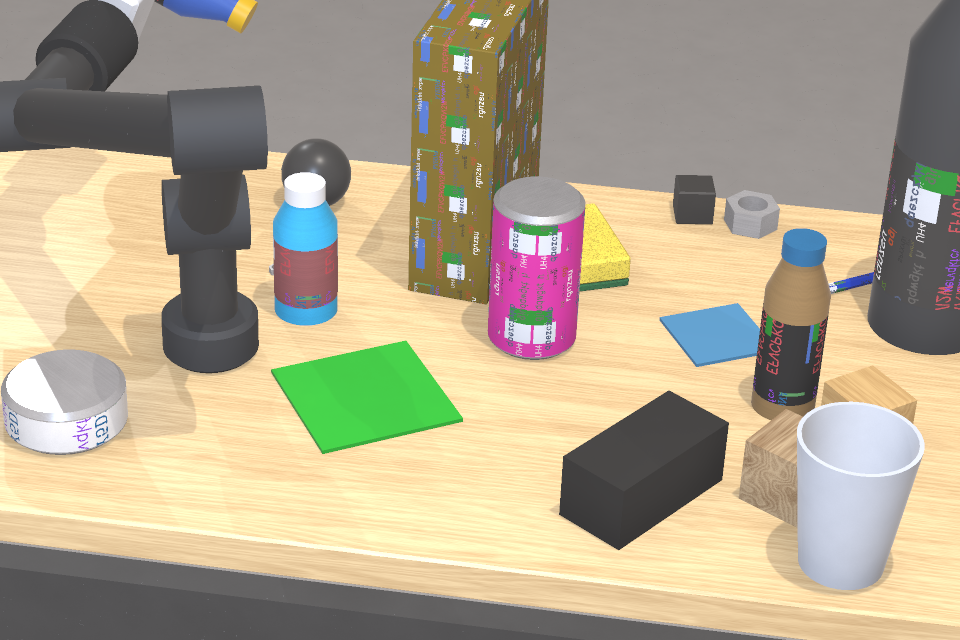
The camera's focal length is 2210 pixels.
What does the can at (x=535, y=267) measure across? Tell me briefly. -> In reality, the can at (x=535, y=267) is 0.2 feet wide.
how long is the bottle at (x=793, y=328)
Tell me briefly. -> The actual length of the bottle at (x=793, y=328) is close to 0.4 feet.
open gripper how much for the cup? Tell me briefly. -> A grasp on the cup requires a jaw opening of about 0.2 feet.
0.09 feet wide hole, the bottle at (x=793, y=328) pass or not
Reply YES or NO. -> NO
